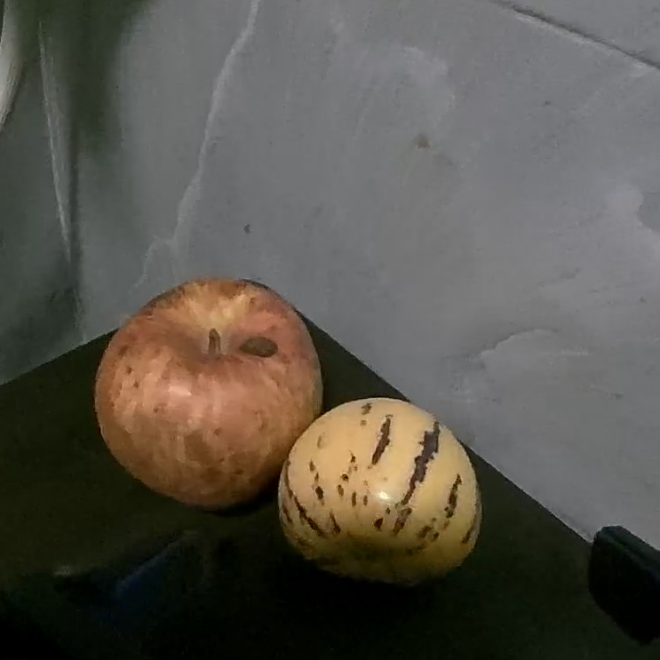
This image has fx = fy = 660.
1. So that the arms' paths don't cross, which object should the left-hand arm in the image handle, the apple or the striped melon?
the apple
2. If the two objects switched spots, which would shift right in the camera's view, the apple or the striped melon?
the apple
